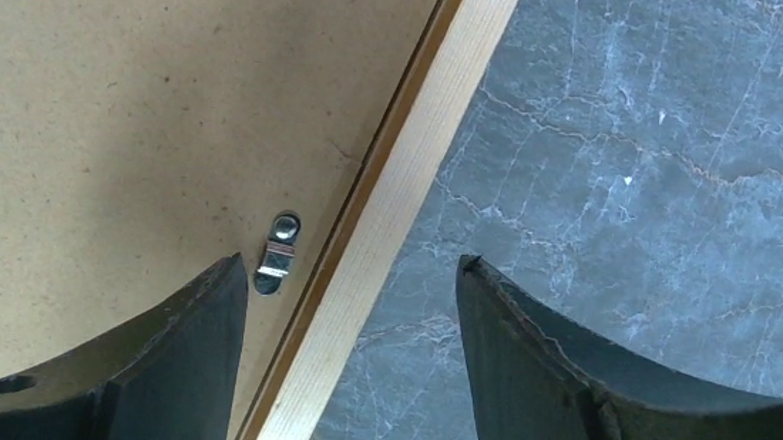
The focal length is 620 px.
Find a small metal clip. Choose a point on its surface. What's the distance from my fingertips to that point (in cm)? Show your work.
Where the fingertips would meet: at (350, 270), depth ≈ 15.0 cm
Small metal clip: at (286, 224), depth ≈ 16.0 cm
Forward = object depth − fingertip depth = 16.0 − 15.0 = 1.0 cm
Right of the fingertips ≈ -1.7 cm
Down from the fingertips ≈ -1.1 cm
Straight-line distance = √(forward² + right² + down²) = √(1.0² + (-1.7)² + (-1.1)²) = 2.3 cm
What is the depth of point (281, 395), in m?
0.161
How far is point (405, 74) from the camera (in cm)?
16.1
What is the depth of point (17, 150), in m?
0.132
